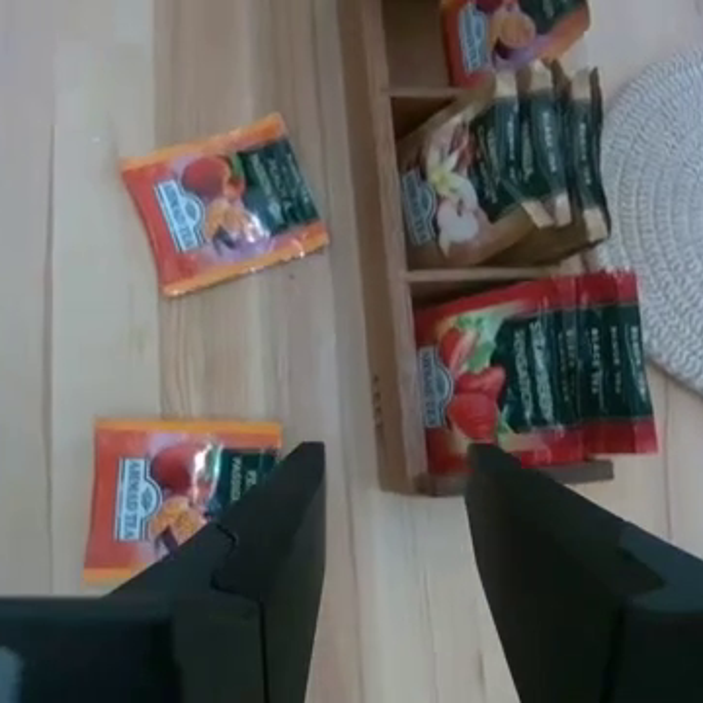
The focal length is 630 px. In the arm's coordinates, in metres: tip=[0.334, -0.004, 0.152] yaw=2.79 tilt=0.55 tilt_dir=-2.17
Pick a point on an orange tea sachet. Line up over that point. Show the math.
Orange tea sachet: pixel (219, 188)
Where the gripper would land: (301, 464)
Error right in the image ≈ -0.039 m
Error up in the image ≈ 0.120 m
Image right, in the arm's axes = (cos(yaw), sin(yaw)) = (cos(2.79), sin(2.79)) = (-0.939, 0.344)
Image up, in the arm's axes = (-sin(yaw), cos(yaw)) = (-0.344, -0.939)
Move = error right * image right + error up * image up = -0.039 * (-0.939, 0.344) + 0.120 * (-0.344, -0.939) = (-0.005, -0.126) m
New position = tip + move = (0.334, -0.004) + (-0.005, -0.126) = (0.329, -0.130) m
Distance to move = sqrt((-0.005)^2 + (-0.126)^2) = 0.126 m
Lined up already (within 0.02 m)? 0.126 >= 0.02, so no
